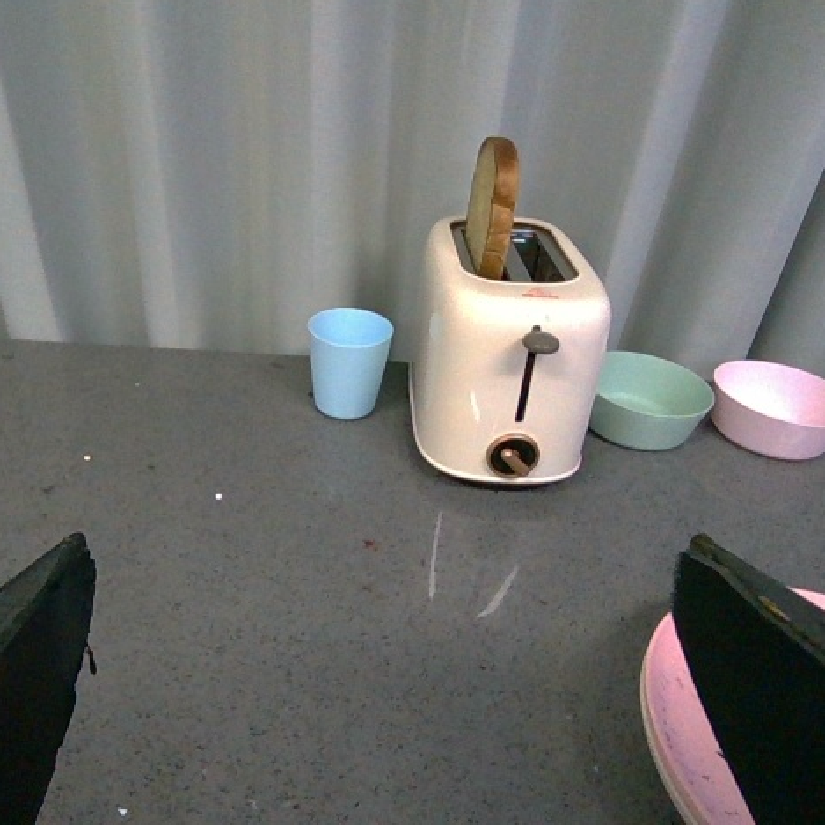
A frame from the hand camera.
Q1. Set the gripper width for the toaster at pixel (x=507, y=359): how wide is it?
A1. 145 mm

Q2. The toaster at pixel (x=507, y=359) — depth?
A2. 508 mm

